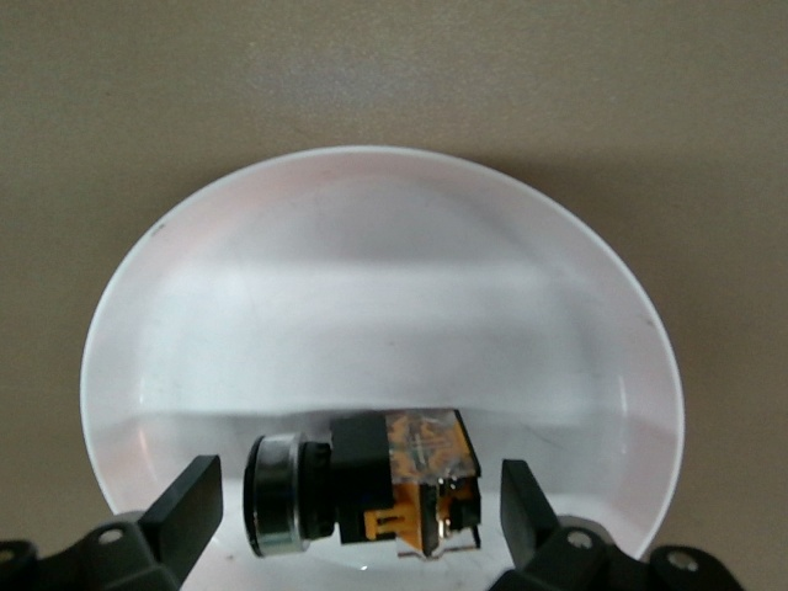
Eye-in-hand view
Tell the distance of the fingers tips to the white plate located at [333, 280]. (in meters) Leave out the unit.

0.067

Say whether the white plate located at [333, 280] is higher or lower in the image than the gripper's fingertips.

higher

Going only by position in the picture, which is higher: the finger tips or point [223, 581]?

the finger tips

